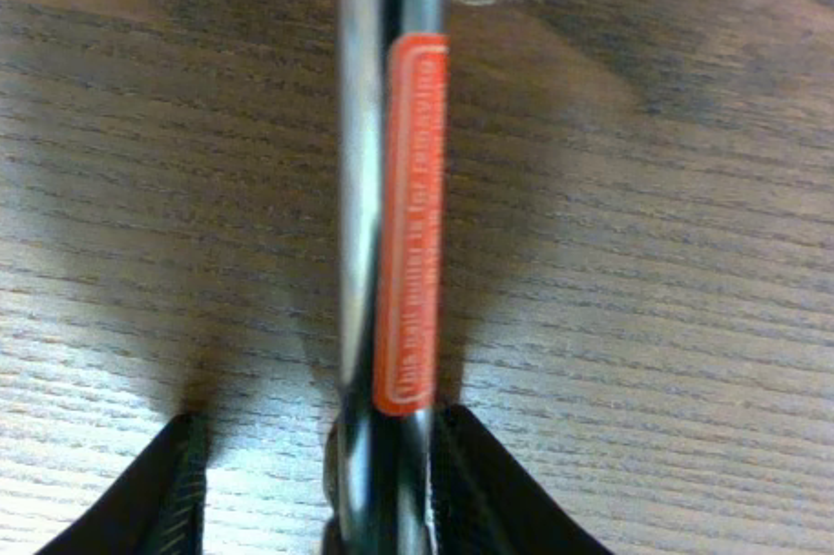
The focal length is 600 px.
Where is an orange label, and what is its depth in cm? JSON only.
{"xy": [409, 274], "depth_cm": 7.5}
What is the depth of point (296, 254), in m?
0.09
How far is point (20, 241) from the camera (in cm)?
8.4
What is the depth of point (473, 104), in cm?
7.8
